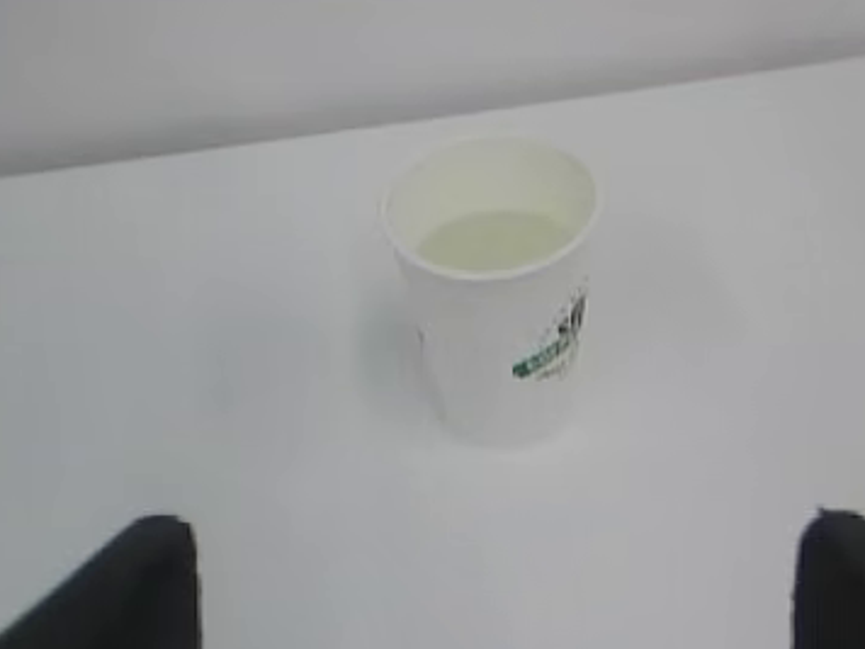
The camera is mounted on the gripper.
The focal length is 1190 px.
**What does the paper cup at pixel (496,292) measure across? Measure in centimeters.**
7 cm

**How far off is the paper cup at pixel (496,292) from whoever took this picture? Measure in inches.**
16 in

